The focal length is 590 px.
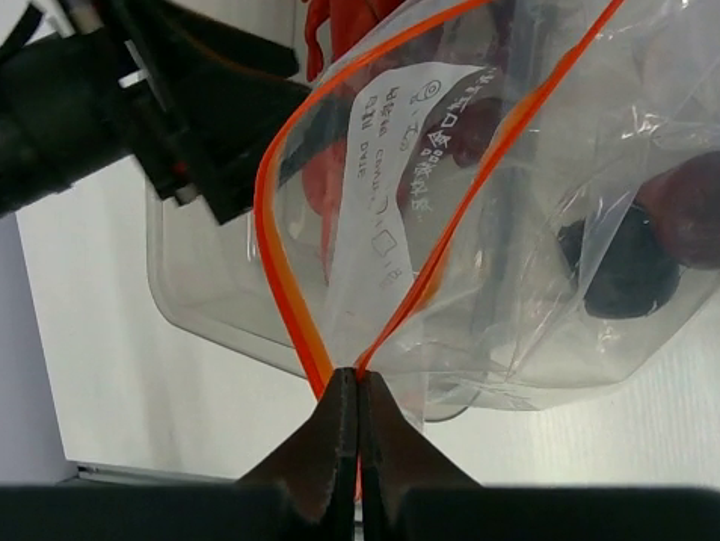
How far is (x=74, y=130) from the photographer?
0.842 ft

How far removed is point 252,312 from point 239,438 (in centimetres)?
18.3

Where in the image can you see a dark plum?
(708, 206)

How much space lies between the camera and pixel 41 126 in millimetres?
252

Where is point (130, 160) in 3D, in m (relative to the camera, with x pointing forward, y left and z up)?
(0.648, 0.248, 0.118)

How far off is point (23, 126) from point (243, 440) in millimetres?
399

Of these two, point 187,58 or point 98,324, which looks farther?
point 98,324

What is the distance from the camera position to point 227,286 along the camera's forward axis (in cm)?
50.8

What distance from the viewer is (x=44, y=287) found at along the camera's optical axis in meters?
0.810

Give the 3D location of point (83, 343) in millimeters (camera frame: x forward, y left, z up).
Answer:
(758, 356, -95)

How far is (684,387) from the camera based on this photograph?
1.075 ft

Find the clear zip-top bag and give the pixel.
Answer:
[586, 284]

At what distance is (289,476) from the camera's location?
3.21 inches

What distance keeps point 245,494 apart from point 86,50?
0.259m

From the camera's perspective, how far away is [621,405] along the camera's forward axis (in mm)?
350

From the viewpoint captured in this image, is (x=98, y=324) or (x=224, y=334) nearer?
(x=224, y=334)

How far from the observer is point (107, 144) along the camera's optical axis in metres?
0.267

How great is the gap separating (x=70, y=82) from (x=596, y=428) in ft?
1.115

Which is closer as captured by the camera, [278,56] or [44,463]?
[278,56]
